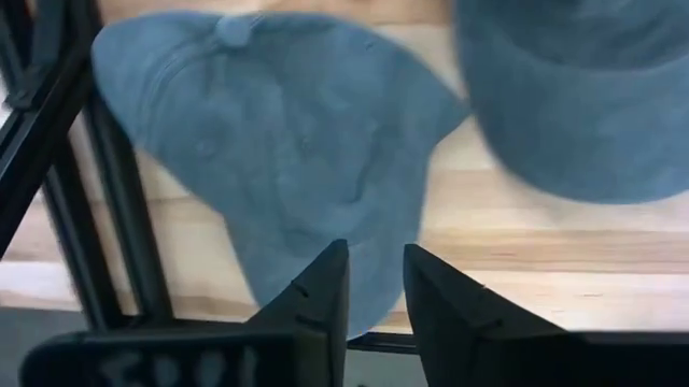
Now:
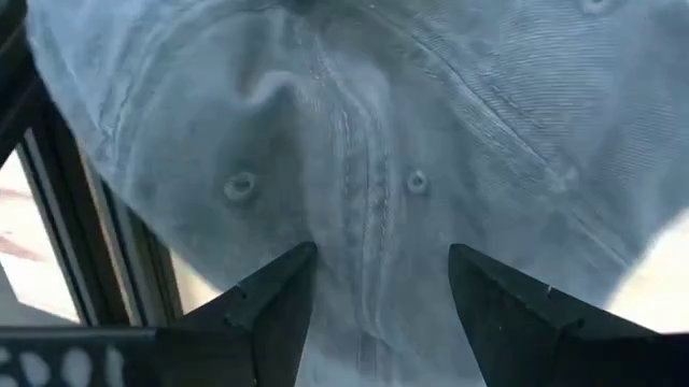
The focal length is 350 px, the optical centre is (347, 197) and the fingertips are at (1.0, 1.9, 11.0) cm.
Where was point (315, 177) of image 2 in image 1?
[250, 139]
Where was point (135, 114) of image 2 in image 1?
[153, 112]
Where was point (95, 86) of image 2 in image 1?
[133, 100]
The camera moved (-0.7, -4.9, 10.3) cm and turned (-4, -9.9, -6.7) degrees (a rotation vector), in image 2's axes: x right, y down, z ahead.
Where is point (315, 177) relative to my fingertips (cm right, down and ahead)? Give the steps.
Match in image 1: (250, 139)
Lens distortion: small
Without the rotation = (250, 139) rotated by (4, 9.9, 6.7) degrees = (320, 108)
Parallax in y = 108 - 177 = -69 px
Pixels from centre = 108 - 197 = -89 px
Depth = (focal length · move down - pixels from centre · move ahead) / parallax = (350 · (-4.9) - (-89) · 10.3) / (-69) = (-1715 - (-916.7)) / (-69) = -798.3 / (-69) = 11.6 cm
Right of the camera = (x - centre x) · depth / focal length = (315 - 347) · 11.6 / 350 = -1.1 cm
Down from the camera = (y - centre y) · depth / focal length = (177 - 197) · 11.6 / 350 = -0.7 cm
Offset = (right, down, depth) - fingertips = (-1.1, -0.7, 11.6) - (1.0, 1.9, 11.0) = (-2.1, -2.6, 0.6) cm
If I closed now, would that point be between the fingertips? no
